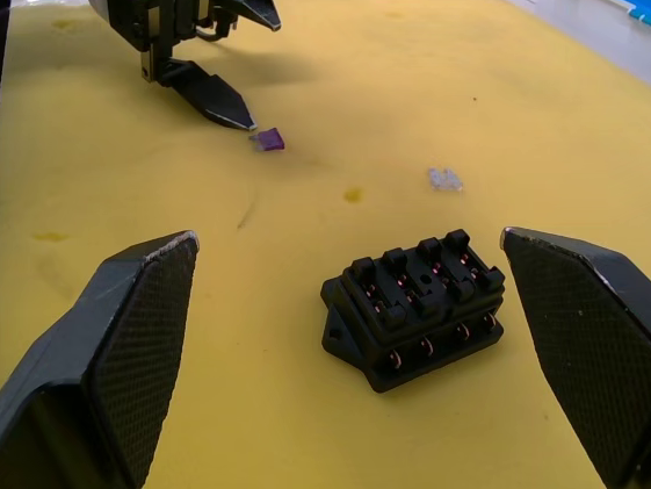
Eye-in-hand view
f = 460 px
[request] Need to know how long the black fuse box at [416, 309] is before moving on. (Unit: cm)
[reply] 7.8
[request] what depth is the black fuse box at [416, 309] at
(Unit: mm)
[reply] 178
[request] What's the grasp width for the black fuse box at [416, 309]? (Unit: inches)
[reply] 2.0
